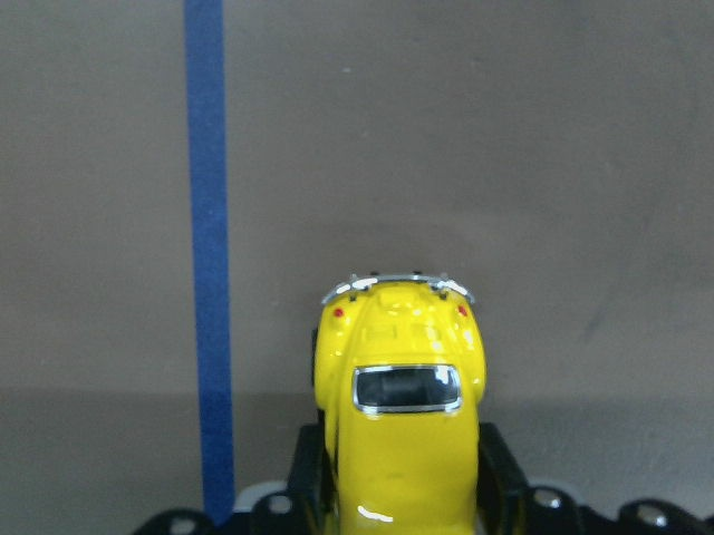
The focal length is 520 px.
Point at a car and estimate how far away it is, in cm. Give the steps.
Pixel: (399, 365)
Edges: (317, 404), (478, 404)
Size in pixels = 478 − 317 = 161 px
Real size ≈ 4.1 cm
Distance = focal length × real size / size in pixels = 520 × 4.1 / 161 = 13.2 cm
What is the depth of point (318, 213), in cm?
14.7
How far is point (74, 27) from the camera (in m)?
0.135
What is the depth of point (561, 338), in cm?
15.7
